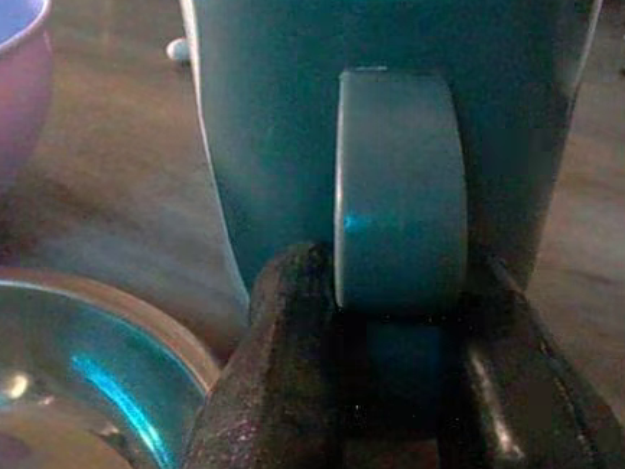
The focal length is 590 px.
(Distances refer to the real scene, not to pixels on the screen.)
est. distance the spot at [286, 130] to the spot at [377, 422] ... 5 centimeters
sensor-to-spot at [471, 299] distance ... 7 centimeters
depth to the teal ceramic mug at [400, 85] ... 8 centimeters
